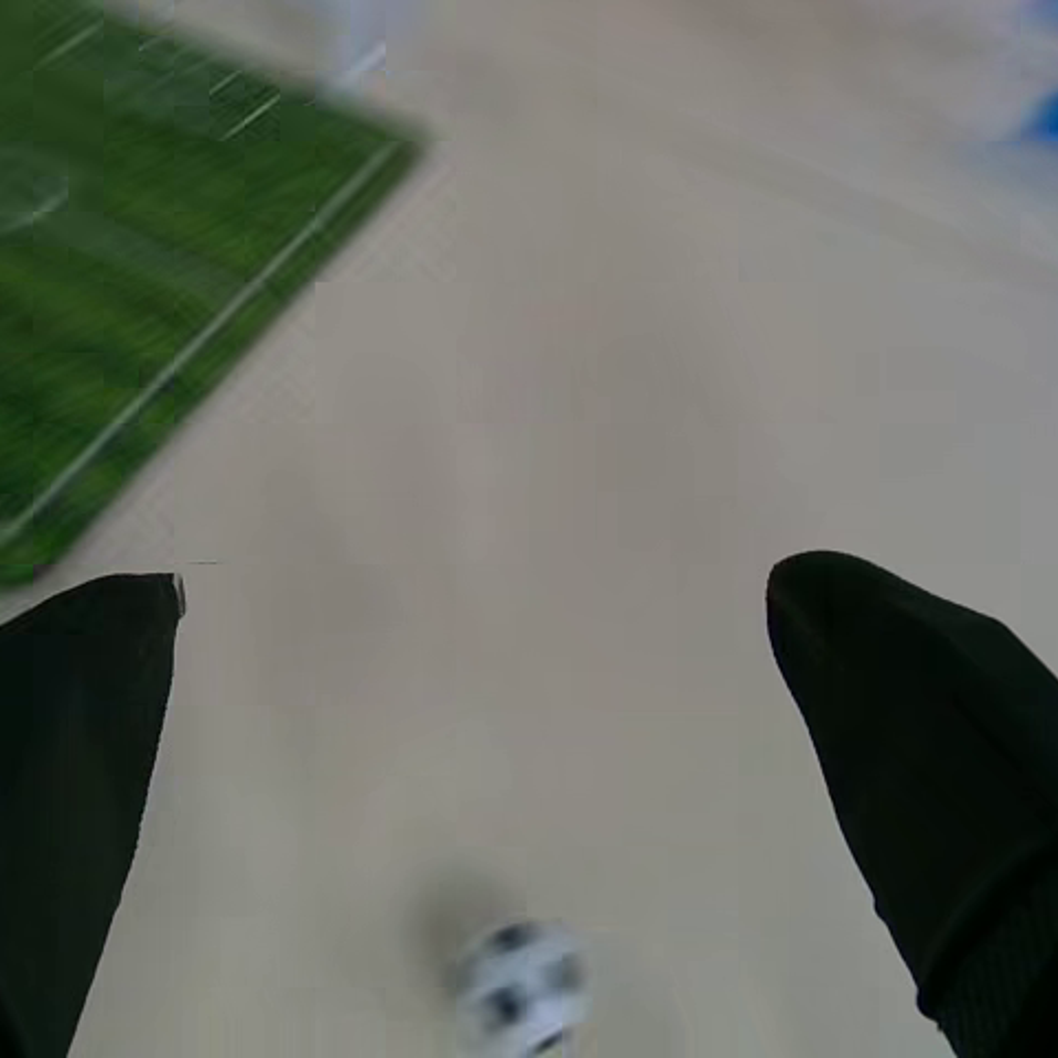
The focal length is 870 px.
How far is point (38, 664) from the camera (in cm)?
7.1
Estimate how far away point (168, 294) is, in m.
0.284
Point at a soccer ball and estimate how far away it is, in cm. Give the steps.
Pixel: (523, 1001)
Endpoints: (460, 1006), (584, 975)
Size in pixels = √((584 - 460)² + (1006 - 975)²) = 128 px
Real size ≈ 2.4 cm
Distance from the camera = focal length · real size / size in pixels = 870 · 2.4 / 128 = 16.3 cm
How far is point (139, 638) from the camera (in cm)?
8.6
